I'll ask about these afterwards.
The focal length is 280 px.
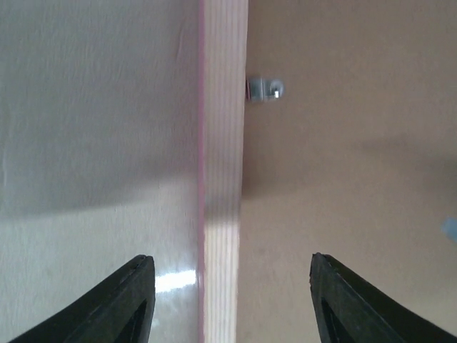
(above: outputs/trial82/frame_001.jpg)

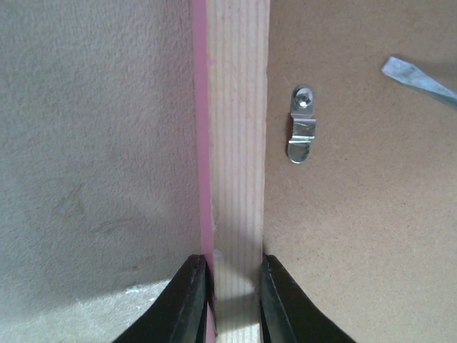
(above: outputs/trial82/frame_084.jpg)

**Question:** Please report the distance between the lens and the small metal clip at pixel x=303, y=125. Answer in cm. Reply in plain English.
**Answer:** 8.7 centimeters, roughly.

